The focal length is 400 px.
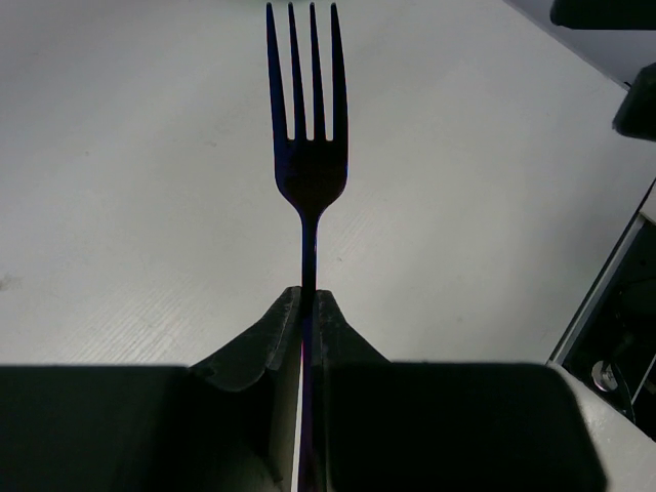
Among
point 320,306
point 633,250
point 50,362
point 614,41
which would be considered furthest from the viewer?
point 614,41

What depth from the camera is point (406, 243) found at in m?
0.403

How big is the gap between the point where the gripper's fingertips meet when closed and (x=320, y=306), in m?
0.028

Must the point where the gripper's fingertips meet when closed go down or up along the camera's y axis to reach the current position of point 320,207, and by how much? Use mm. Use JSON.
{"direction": "up", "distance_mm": 32}

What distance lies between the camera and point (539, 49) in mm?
486

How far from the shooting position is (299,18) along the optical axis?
1.499ft

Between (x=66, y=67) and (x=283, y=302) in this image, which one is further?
(x=66, y=67)

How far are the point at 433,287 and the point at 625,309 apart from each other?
0.192 metres

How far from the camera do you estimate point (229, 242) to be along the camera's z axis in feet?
1.257

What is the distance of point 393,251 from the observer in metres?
0.399

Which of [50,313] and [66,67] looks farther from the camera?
[66,67]

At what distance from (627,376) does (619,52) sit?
1.310 ft

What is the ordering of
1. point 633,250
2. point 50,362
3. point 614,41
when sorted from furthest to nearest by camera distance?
point 614,41, point 633,250, point 50,362

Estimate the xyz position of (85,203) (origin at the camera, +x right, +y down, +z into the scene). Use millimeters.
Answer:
(-226, -47, 377)

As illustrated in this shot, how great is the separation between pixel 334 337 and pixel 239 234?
0.997 ft

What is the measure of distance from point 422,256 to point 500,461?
38.1cm

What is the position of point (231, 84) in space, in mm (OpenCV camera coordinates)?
(-100, -180, 426)

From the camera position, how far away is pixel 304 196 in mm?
129

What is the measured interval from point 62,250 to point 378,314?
0.299 meters

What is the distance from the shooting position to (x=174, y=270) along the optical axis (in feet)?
1.217

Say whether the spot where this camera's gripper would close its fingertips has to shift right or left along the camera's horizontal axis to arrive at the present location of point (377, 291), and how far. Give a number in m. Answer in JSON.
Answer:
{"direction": "right", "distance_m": 0.057}

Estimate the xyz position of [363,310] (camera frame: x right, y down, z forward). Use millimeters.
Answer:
(37, 54, 381)

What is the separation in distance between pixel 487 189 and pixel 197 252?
12.08 inches

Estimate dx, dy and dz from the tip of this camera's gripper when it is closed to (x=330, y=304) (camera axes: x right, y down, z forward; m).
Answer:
(0.007, -0.001, -0.026)

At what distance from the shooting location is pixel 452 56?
1.536 feet

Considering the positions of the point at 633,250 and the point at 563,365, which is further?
the point at 633,250

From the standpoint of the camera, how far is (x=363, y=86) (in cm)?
44.4
